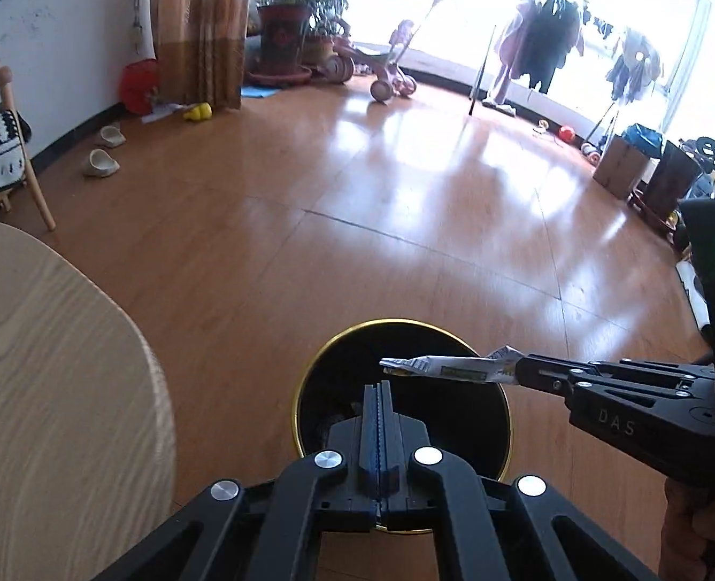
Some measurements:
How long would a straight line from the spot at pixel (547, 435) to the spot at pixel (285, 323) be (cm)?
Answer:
60.3 cm
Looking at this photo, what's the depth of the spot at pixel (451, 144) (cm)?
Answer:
148.2 cm
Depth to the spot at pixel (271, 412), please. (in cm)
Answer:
53.3 cm
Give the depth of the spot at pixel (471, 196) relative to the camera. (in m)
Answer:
1.143 m
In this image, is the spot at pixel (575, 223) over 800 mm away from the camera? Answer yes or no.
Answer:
Yes
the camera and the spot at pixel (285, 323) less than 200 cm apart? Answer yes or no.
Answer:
Yes
